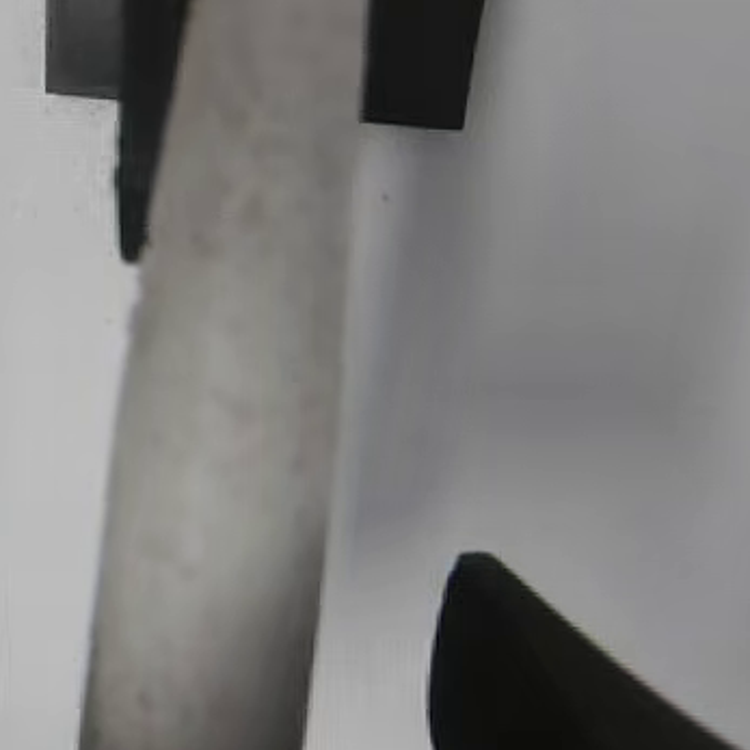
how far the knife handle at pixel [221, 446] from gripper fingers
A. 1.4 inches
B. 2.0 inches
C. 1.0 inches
B
